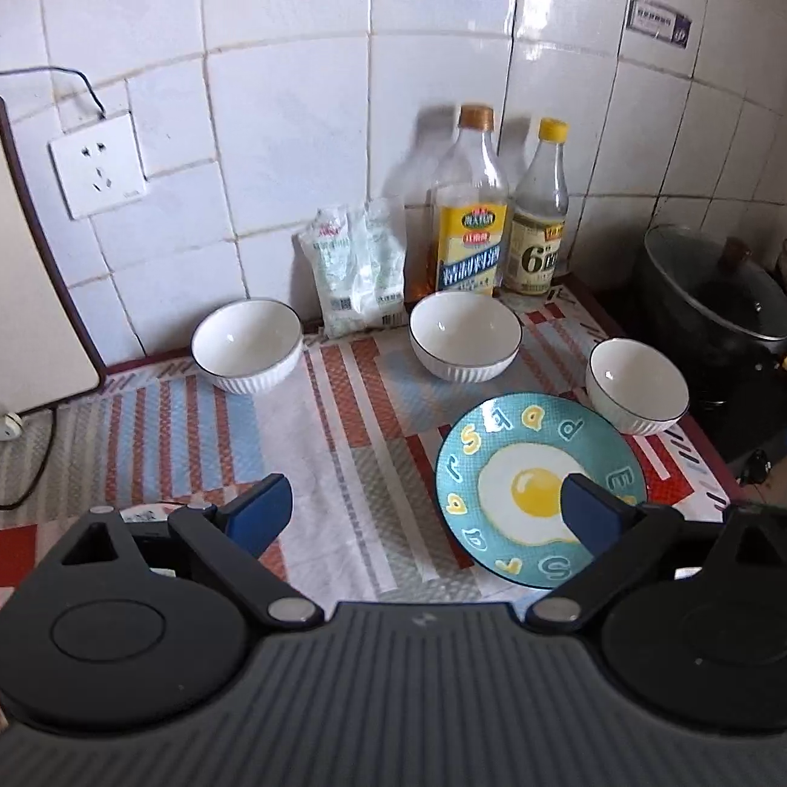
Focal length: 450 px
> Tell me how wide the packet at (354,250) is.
10.3 cm
